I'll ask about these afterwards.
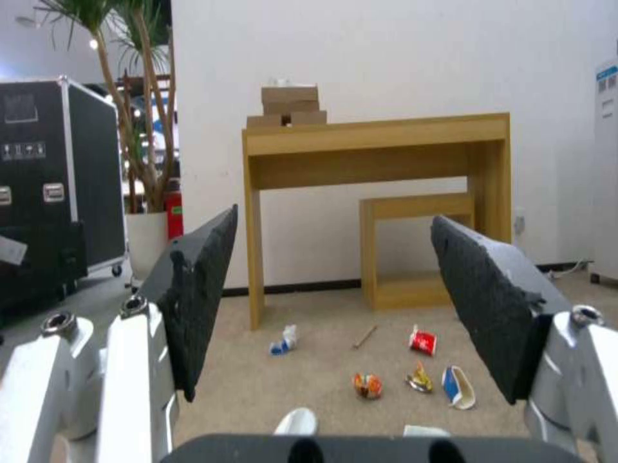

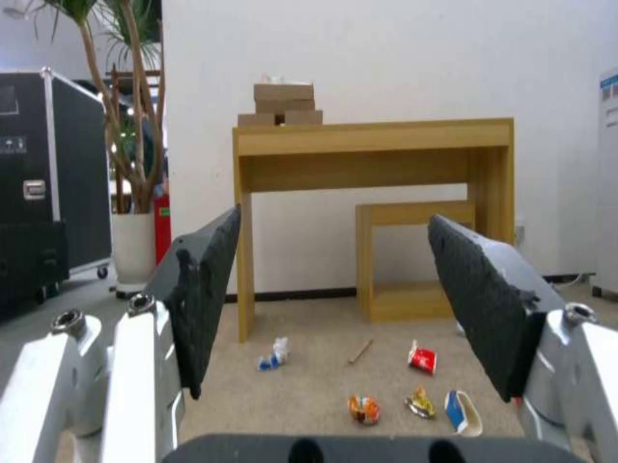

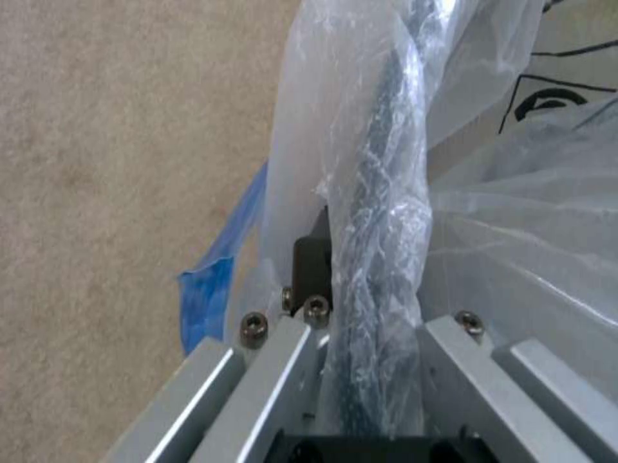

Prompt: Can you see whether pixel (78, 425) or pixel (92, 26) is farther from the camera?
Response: Pixel (92, 26)

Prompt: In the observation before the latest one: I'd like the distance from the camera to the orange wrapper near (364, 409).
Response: 0.90 m

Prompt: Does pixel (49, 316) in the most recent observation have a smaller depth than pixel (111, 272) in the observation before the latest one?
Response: Yes

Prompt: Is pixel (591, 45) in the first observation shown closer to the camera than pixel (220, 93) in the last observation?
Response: No

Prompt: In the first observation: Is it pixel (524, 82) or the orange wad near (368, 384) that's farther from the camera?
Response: Pixel (524, 82)

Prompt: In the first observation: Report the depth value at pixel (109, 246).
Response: 2.85 m

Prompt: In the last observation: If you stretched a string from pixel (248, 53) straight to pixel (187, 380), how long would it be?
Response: 0.44 m

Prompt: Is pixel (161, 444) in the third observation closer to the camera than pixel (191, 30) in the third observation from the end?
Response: Yes

